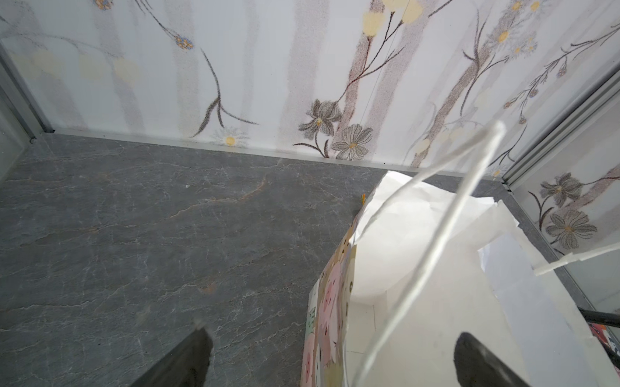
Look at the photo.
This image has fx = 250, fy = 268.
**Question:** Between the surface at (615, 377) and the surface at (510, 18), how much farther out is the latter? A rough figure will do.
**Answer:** 33cm.

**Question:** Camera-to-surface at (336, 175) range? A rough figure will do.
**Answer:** 57cm.

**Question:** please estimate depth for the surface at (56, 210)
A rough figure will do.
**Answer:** 38cm.

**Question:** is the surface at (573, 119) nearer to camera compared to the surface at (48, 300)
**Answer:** No.

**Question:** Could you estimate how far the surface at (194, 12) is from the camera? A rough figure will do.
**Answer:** 40cm.

